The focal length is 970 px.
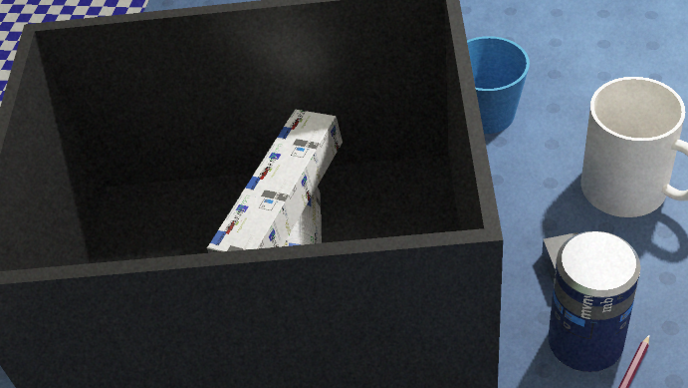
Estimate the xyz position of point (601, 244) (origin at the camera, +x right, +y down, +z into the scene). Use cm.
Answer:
(21.0, 4.1, 79.0)

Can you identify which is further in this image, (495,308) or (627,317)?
(627,317)

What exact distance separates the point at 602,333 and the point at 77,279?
16.59 inches

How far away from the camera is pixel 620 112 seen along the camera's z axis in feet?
3.16

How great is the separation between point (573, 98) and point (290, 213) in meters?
0.38

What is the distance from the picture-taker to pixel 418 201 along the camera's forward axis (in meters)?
0.99

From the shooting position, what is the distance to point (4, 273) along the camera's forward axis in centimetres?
70.5

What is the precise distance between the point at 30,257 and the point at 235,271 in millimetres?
234

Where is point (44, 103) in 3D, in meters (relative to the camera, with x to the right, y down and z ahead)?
(-0.278, -0.084, 0.899)

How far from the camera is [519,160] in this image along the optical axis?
1.02m

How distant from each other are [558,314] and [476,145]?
0.18 metres

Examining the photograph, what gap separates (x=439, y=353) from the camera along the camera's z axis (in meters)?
0.79

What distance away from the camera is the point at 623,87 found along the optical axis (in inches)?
36.95

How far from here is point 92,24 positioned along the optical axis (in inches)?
34.97

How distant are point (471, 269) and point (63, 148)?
0.45 meters

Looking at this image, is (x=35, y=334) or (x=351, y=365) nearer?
(x=35, y=334)

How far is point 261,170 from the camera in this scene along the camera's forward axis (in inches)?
35.65

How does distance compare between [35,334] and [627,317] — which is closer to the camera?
[35,334]

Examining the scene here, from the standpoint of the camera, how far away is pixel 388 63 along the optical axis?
0.93 meters

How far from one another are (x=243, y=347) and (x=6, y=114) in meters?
0.28

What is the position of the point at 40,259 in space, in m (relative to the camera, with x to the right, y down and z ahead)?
(-0.267, 0.058, 0.855)
